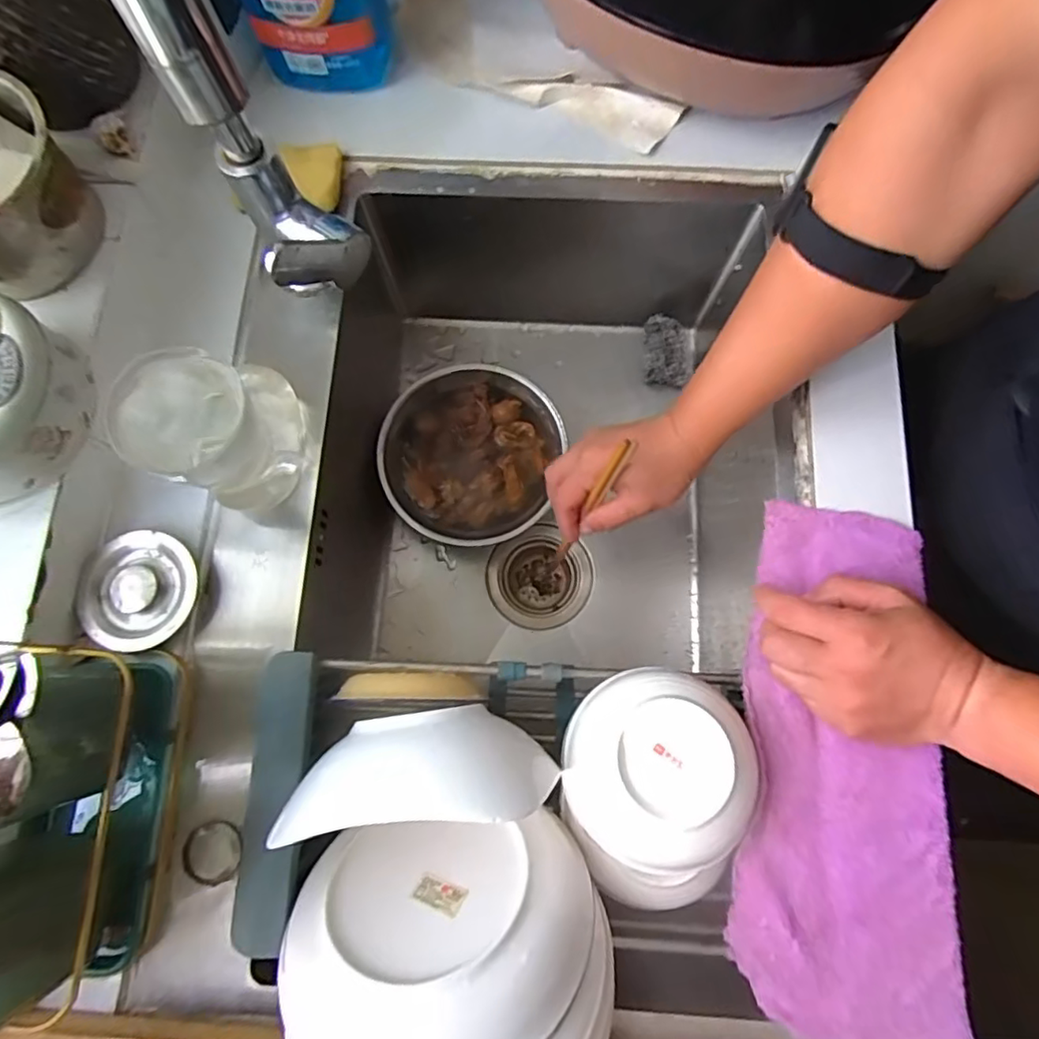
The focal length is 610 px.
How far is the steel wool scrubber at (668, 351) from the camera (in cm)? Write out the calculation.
Opposite edges: (668, 316), (668, 388)
Actual size ≈ 8.1 cm
Size in the image = 388 - 316 = 72 px
Depth = focal length × actual size / size in the image = 610 × 8.1 / 72 = 68.6 cm
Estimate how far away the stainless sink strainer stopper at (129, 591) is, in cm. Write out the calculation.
Opposite edges: (137, 530), (137, 653)
Actual size ≈ 8.7 cm
Size in the image = 653 - 530 = 123 px
Depth = focal length × actual size / size in the image = 610 × 8.7 / 123 = 43.1 cm
